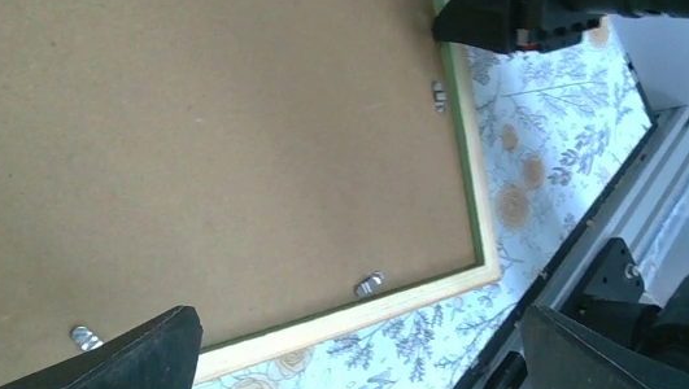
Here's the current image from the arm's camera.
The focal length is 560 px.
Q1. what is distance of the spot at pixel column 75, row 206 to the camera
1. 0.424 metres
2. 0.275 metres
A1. 2.

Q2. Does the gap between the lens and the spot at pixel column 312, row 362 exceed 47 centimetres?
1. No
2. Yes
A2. 1.

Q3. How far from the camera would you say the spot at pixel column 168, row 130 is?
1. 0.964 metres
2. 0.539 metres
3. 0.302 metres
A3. 3.

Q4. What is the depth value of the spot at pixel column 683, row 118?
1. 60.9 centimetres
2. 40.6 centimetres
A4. 1.

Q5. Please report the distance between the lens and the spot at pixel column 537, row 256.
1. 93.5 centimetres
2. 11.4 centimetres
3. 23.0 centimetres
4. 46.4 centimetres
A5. 4.

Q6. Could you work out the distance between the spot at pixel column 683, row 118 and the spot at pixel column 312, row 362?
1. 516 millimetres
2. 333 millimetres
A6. 1.

